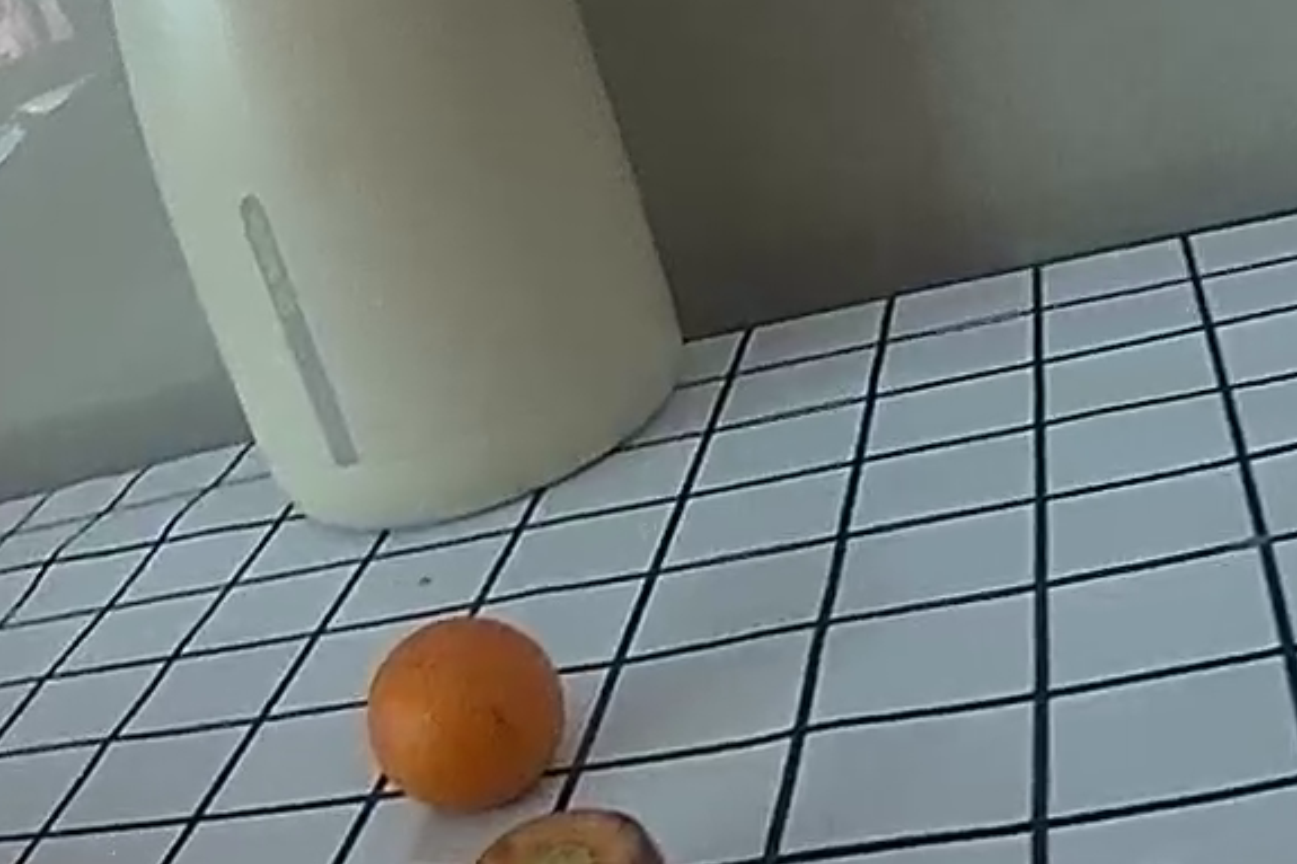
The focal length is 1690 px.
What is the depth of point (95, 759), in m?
0.392
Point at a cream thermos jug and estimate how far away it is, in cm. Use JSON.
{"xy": [355, 53], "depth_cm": 41.3}
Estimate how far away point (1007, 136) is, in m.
0.533
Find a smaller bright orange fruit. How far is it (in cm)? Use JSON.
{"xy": [468, 693], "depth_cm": 31.5}
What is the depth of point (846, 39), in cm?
52.7
